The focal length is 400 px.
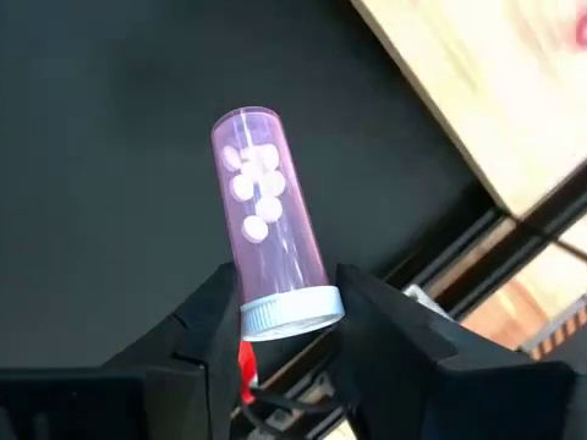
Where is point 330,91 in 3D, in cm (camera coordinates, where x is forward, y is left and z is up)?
(25.2, -2.3, 8.1)

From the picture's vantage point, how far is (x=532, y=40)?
22.8 cm

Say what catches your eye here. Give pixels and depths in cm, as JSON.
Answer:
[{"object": "pink bottle", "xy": [265, 197], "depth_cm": 10.2}]

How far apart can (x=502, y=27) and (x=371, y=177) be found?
4.49 inches

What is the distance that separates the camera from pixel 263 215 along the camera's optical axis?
100mm

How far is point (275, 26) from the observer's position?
227mm

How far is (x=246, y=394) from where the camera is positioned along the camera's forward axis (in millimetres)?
321

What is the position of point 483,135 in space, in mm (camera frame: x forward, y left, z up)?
(245, -112, 51)

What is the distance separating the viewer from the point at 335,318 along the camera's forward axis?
0.097 metres

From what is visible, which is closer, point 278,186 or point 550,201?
point 278,186

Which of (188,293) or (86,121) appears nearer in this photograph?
(86,121)

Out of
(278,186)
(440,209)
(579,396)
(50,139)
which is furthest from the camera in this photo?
(440,209)

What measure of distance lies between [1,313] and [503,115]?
34.2 centimetres

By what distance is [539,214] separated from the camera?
333 millimetres

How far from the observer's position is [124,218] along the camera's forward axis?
0.815 feet

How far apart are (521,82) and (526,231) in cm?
13.9

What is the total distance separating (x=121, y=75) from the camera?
0.705 ft
